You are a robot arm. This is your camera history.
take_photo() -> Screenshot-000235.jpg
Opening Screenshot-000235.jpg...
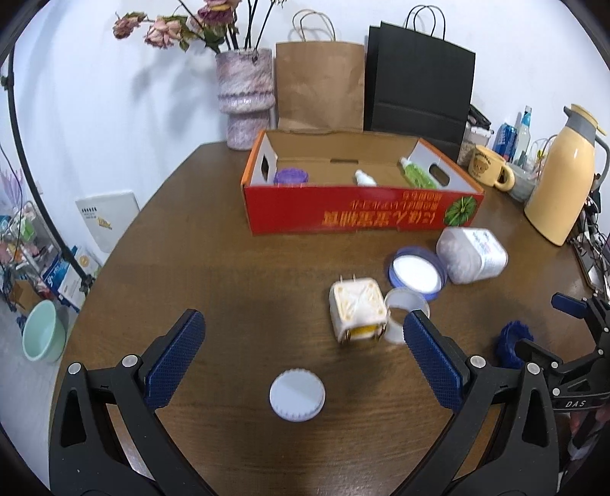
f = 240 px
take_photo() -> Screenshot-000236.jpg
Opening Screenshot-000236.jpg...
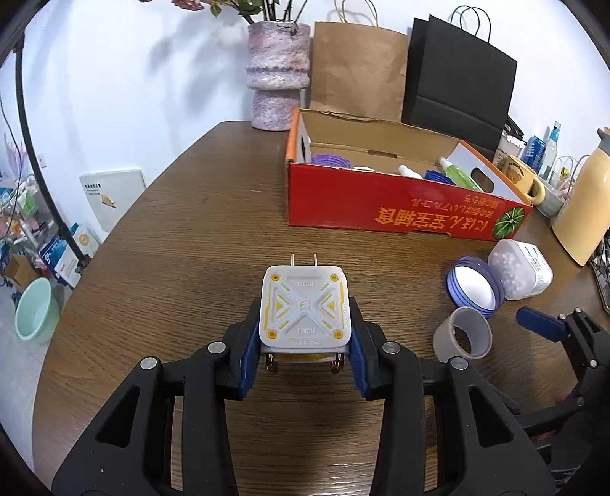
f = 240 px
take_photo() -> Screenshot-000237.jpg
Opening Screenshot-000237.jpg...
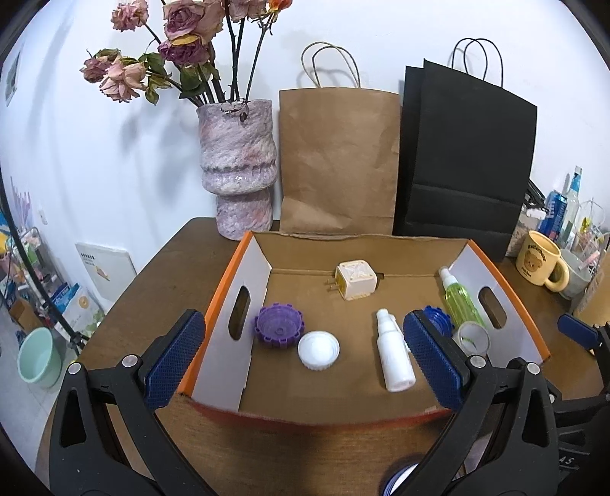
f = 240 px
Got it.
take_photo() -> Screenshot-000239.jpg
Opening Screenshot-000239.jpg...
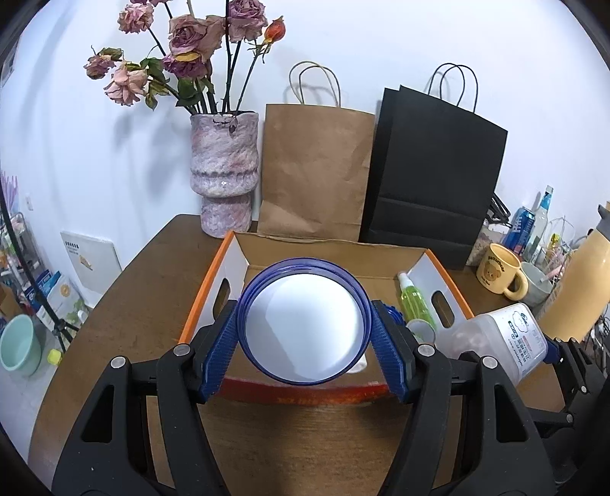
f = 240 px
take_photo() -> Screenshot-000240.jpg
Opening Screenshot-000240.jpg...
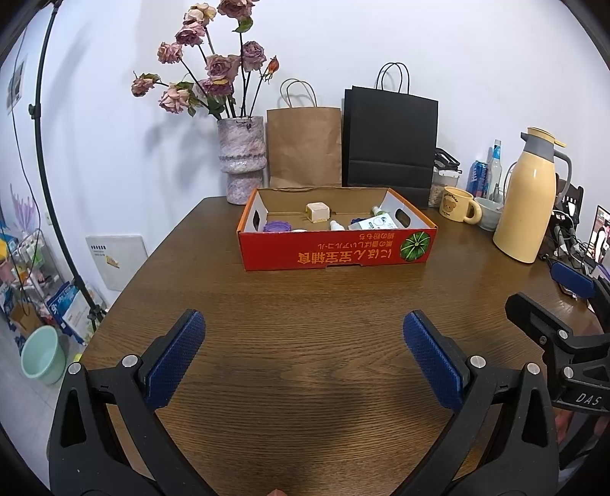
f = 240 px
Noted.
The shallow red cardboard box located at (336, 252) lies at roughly 360mm from the camera.
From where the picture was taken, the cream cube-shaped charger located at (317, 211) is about 512mm away.
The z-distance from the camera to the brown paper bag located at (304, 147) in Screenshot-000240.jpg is 598mm.
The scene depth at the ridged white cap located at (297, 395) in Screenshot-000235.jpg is 138mm.
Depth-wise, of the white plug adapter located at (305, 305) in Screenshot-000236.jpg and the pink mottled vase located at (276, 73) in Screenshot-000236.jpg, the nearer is the white plug adapter.
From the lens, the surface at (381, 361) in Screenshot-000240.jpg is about 224mm away.
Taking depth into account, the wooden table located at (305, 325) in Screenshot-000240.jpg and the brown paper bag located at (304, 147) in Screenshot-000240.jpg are 481mm apart.
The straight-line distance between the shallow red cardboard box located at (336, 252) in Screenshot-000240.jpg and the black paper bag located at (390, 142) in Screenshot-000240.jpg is 377mm.
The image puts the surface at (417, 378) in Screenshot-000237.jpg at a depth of 190mm.
